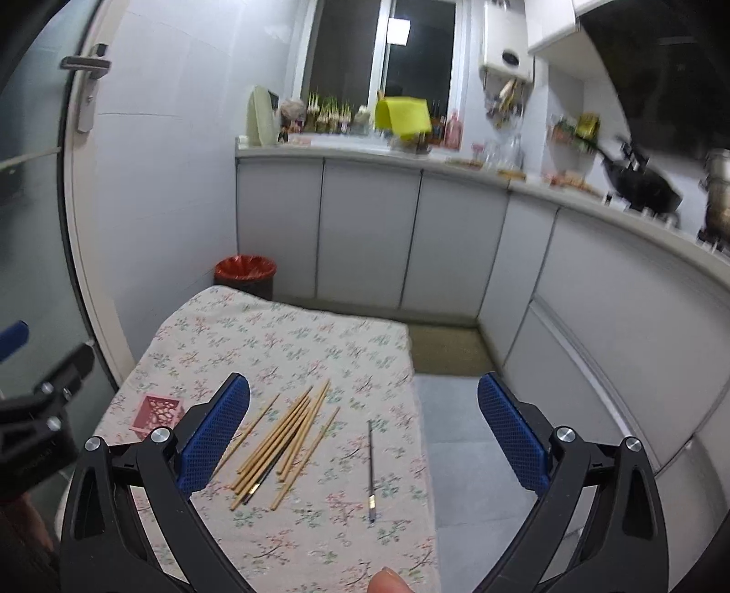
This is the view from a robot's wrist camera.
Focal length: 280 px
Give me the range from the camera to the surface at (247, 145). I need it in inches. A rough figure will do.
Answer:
42 inches or so.
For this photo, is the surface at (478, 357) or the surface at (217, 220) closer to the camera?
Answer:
That's the surface at (217, 220).
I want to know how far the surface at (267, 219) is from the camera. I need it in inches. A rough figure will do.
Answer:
Looks like 46 inches.
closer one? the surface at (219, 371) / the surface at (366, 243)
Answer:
The surface at (219, 371) is closer to the camera.
